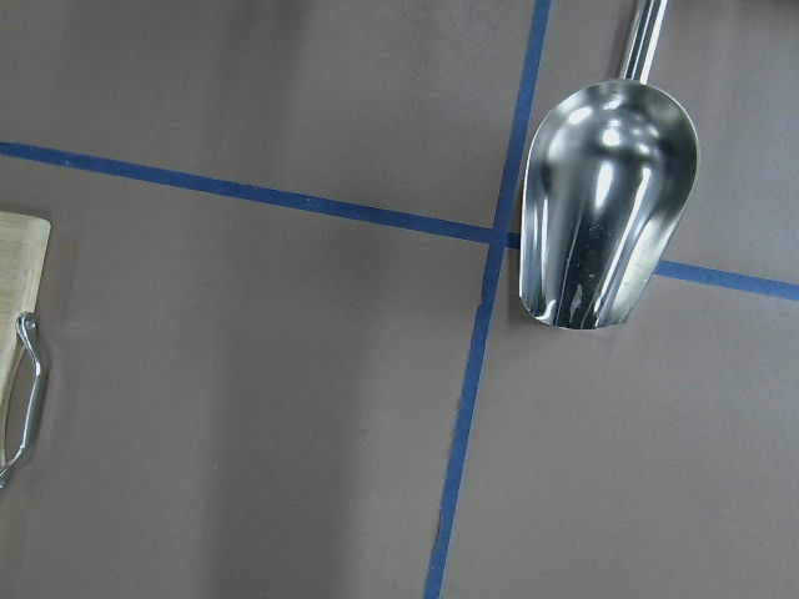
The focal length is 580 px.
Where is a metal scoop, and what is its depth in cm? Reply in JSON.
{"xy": [607, 206], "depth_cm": 34.1}
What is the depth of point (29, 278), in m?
0.368
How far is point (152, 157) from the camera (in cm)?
37.9
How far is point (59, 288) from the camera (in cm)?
37.8
